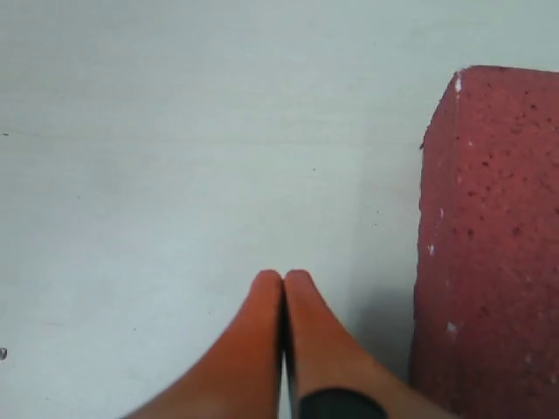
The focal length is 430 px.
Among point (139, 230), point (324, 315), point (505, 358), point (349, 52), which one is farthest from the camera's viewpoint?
point (349, 52)

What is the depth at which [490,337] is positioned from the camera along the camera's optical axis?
0.116 m

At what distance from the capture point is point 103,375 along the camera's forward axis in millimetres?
164

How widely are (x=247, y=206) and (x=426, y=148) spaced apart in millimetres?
80

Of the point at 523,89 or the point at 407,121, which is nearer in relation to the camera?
the point at 523,89

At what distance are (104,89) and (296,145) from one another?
9.7cm

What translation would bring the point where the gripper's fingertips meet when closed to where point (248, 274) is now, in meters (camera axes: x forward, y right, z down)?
(0.055, -0.014, 0.003)

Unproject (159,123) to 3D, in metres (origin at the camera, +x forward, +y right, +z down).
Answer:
(0.201, -0.055, -0.031)

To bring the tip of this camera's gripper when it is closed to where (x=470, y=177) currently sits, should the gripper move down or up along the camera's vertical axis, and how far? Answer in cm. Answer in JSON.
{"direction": "up", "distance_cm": 3.6}

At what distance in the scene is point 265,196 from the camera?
0.613 feet

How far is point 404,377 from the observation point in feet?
0.526

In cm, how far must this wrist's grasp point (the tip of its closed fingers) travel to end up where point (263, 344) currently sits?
4.0

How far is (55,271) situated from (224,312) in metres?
0.072

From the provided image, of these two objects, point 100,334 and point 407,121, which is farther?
point 407,121

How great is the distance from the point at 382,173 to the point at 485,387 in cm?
9.7

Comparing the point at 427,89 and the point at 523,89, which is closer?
the point at 523,89

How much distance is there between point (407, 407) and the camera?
59 mm

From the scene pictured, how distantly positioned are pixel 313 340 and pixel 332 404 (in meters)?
0.021

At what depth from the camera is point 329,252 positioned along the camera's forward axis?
0.177 metres

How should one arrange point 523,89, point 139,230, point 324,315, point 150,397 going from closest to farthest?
point 324,315 < point 523,89 < point 150,397 < point 139,230

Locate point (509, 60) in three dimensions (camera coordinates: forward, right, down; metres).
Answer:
(0.207, 0.110, -0.062)

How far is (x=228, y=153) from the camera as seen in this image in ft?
0.639

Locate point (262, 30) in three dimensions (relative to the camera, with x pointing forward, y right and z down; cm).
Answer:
(21.8, -0.8, -8.0)

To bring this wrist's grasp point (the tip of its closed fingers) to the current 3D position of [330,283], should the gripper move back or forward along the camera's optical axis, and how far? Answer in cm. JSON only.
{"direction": "forward", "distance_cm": 5.3}

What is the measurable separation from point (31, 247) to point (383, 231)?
0.484 feet

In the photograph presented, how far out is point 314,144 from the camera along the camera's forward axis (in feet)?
0.639

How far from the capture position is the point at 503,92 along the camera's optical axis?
14.0cm
